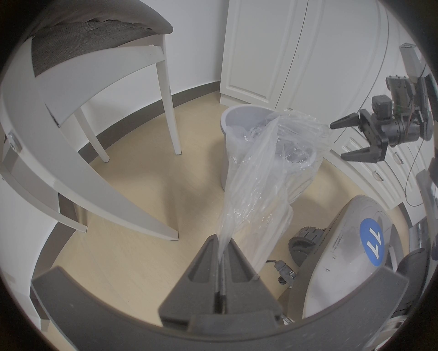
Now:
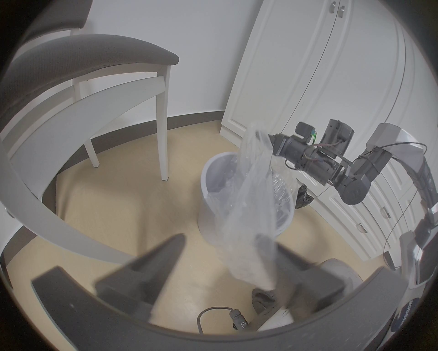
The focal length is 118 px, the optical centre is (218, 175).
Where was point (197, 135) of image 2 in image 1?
[199, 109]
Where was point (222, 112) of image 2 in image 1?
[217, 82]
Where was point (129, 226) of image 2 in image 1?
[154, 204]
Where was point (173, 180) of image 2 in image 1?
[187, 152]
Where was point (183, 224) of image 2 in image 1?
[207, 190]
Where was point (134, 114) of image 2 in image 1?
[132, 102]
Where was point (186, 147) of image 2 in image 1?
[191, 122]
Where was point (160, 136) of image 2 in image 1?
[168, 107]
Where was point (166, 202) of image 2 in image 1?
[186, 173]
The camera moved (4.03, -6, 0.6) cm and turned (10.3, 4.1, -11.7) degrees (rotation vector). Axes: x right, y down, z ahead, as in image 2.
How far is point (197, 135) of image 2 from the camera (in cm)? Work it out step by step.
In image 1: (199, 109)
Lens distortion: too large to triangulate
Depth ≈ 79.1 cm
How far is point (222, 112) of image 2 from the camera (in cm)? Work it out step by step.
In image 1: (217, 82)
Lens distortion: too large to triangulate
Depth ≈ 104.7 cm
